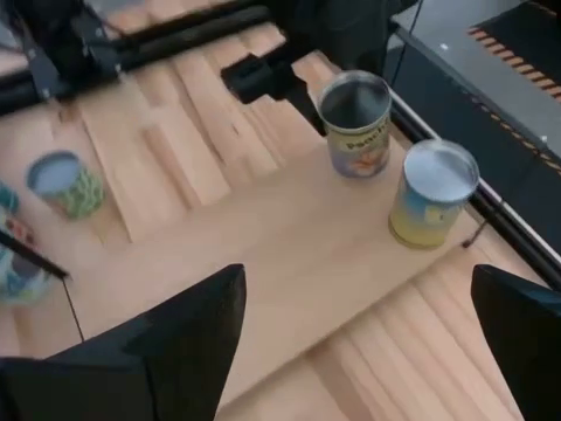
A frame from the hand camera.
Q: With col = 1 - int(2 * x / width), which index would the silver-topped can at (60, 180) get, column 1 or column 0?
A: column 1
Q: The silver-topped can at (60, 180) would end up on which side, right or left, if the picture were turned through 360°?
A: left
